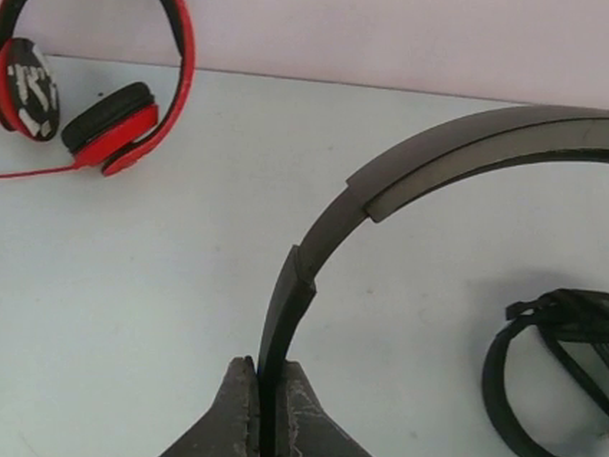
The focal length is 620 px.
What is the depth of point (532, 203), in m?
0.66
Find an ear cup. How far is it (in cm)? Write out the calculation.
Position in the image: (121, 117)
Endpoints: (70, 150), (152, 97)
Apparent span = √((152 − 70)² + (150 − 97)²) = 98 px
True span ≈ 8.2 cm
Depth = focal length × true span / apparent span = 620 × 8.2 / 98 = 51.9 cm
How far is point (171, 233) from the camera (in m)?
0.56
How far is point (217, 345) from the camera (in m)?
0.52
